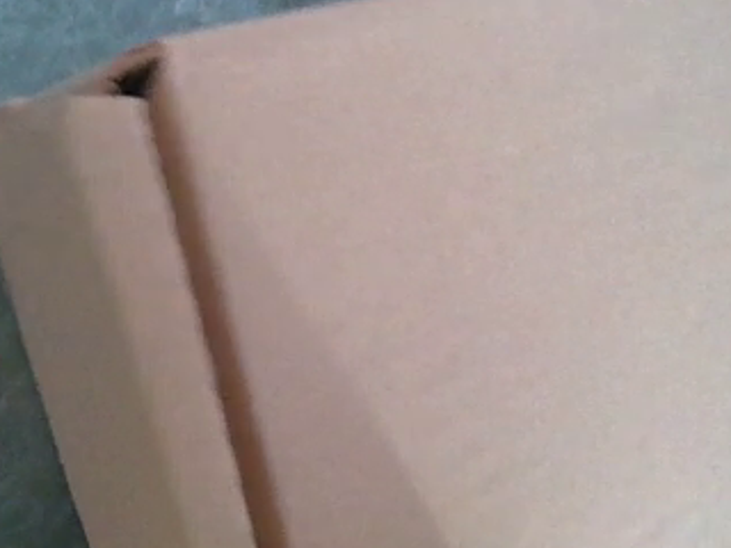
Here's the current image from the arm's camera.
| est. distance the surface at (565, 441) to the surface at (170, 119) | 5.5 cm |
| depth order the surface at (569, 455) vs the surface at (197, 188) - farther | the surface at (569, 455) |
| proximity winner the surface at (499, 131) vs the surface at (106, 179) | the surface at (106, 179) |
| depth at the surface at (565, 441) | 9.8 cm |
| nearest pick (the surface at (21, 90), the surface at (170, 119)) | the surface at (170, 119) |
